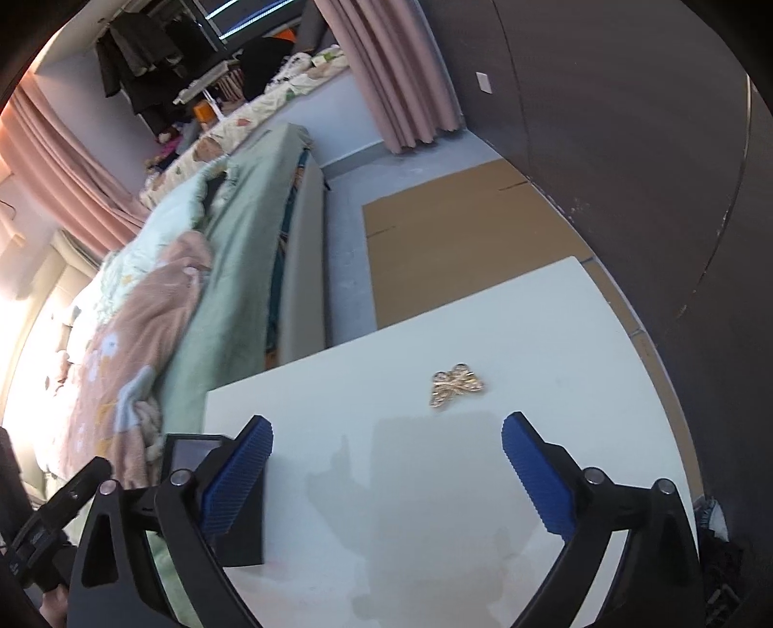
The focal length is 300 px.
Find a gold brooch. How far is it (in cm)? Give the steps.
Location: (460, 380)
Edges: (432, 391), (475, 375)
Span in pixels = √((475 - 432)² + (391 - 375)²) = 46 px
Physical span ≈ 3.6 cm
Distance from the camera = focal length · physical span / span in pixels = 300 · 3.6 / 46 = 23.5 cm
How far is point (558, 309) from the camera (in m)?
0.217
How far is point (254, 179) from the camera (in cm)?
75.9
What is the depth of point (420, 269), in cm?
92.2
